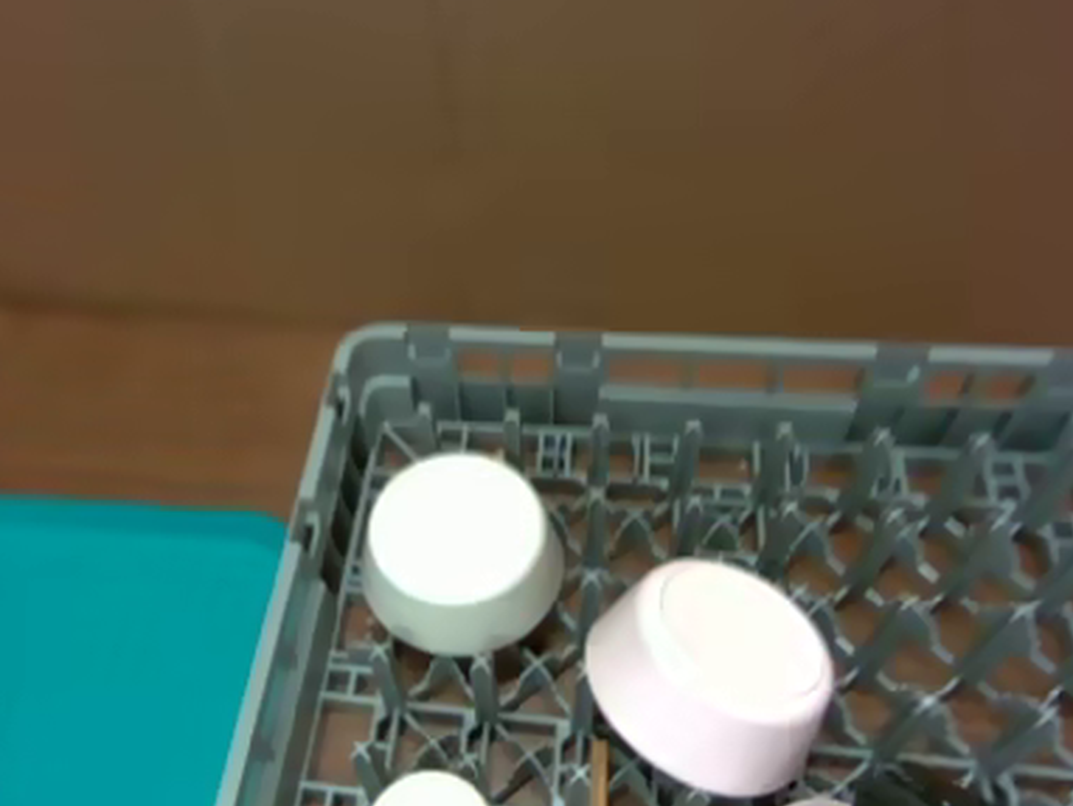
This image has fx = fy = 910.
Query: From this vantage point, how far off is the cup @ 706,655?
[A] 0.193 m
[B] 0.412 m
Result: [B]
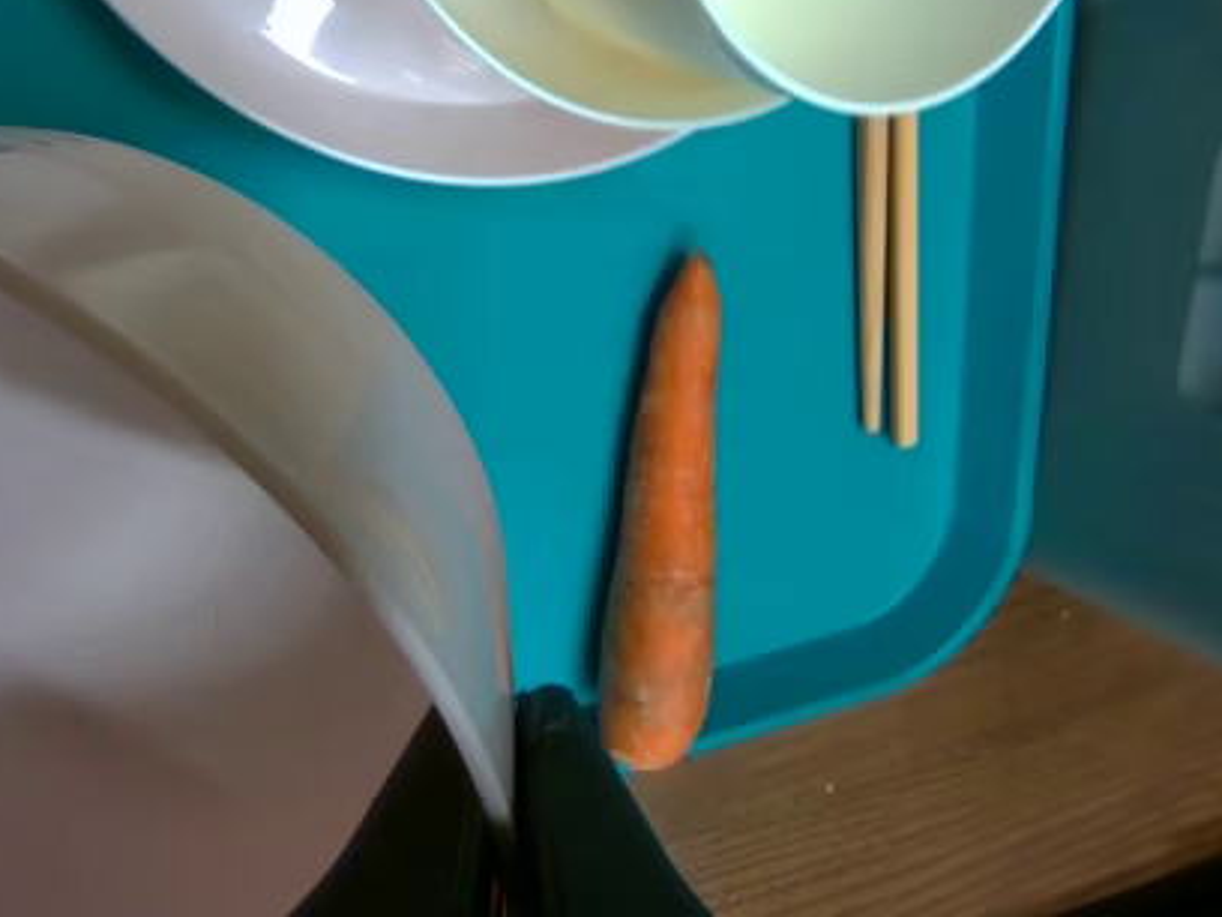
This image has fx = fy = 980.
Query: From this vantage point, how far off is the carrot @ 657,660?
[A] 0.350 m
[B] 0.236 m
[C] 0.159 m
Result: [B]
